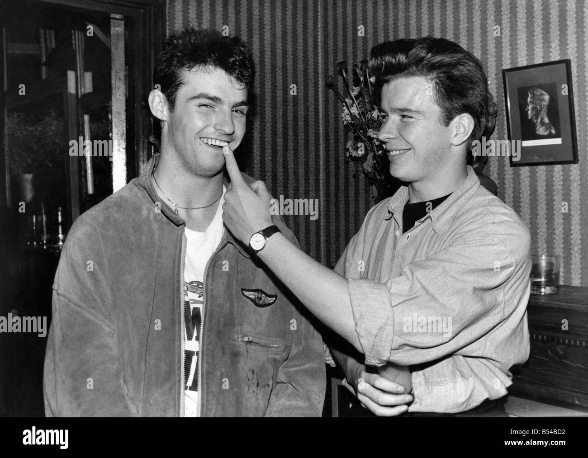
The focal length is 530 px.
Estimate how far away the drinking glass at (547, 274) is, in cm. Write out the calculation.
Edge pixels: (545, 254), (545, 295)
True size ≈ 15.9 cm
Size in the image = 295 - 254 = 41 px
Depth = focal length × true size / size in the image = 530 × 15.9 / 41 = 205.5 cm
